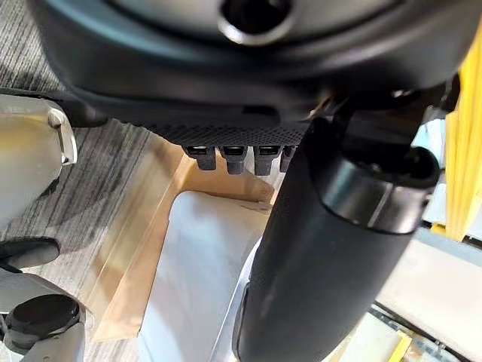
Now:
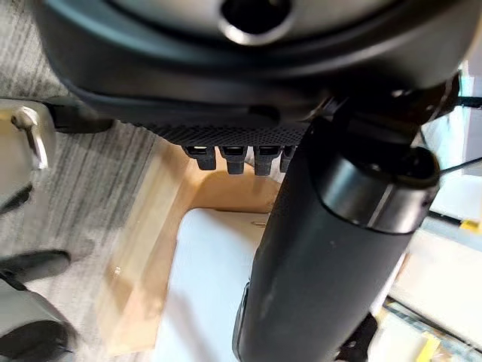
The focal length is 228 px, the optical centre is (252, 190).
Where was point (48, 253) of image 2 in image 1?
[39, 240]
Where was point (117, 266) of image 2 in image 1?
[106, 257]
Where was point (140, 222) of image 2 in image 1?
[131, 214]
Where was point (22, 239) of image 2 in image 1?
[13, 226]
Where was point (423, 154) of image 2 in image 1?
on the gripper
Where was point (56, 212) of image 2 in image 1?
[48, 202]
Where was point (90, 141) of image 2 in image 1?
[85, 135]
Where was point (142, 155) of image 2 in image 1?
[135, 151]
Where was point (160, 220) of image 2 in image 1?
[151, 212]
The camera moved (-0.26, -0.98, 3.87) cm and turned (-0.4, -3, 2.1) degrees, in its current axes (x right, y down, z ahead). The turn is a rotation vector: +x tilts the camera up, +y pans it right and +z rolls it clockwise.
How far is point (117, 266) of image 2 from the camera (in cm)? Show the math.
Same point in image 1: (106, 257)
Lens distortion: small
Corrected for the turn = (106, 257) rotated by (0.4, 3, -2.1) degrees = (125, 258)
Parallax in x = 125 − 117 = 8 px, too small to triangulate
Depth ≈ 55.8 cm
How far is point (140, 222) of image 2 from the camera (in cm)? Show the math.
Same point in image 1: (131, 214)
Lens distortion: small
Corrected for the turn = (131, 214) rotated by (0.4, 3, -2.1) degrees = (147, 216)
Parallax in x = 147 − 140 = 7 px, too small to triangulate
Depth ≈ 53.7 cm
